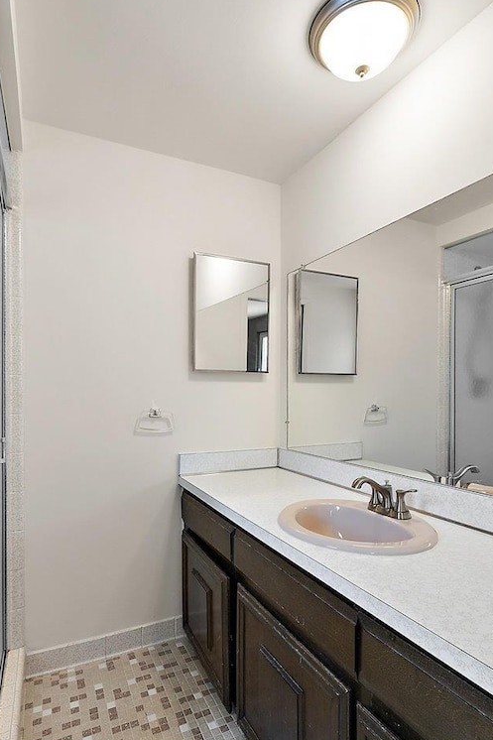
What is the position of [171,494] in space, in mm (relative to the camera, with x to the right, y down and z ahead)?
(-374, 621, 2075)

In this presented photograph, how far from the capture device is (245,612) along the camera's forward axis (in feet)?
4.50

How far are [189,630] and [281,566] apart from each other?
1024mm

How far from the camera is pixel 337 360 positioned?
200 cm

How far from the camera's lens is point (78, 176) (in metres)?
1.97

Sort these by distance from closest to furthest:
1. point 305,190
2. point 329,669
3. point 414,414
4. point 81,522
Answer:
point 329,669
point 414,414
point 81,522
point 305,190

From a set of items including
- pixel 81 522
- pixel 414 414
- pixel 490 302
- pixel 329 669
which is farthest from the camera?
pixel 81 522

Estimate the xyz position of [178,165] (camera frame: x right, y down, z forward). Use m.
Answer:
(-0.34, -1.00, 2.18)

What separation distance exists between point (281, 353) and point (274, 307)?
259 mm

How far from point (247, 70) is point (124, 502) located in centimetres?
182

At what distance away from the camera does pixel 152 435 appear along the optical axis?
6.71 ft

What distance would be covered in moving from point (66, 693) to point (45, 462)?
3.12ft

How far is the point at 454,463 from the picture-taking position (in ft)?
4.63

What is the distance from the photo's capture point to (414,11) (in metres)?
1.31

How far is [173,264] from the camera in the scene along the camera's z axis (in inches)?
84.3

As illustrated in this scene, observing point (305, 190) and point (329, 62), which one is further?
point (305, 190)

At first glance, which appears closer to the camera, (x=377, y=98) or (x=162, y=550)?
(x=377, y=98)

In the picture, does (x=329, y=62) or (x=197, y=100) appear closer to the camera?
(x=329, y=62)

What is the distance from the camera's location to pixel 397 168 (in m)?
1.66

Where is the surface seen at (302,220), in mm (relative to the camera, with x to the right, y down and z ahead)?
(283, -754, 2245)

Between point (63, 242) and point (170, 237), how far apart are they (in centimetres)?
49

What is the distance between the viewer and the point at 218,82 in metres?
1.66

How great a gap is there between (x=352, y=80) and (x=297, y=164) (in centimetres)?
74
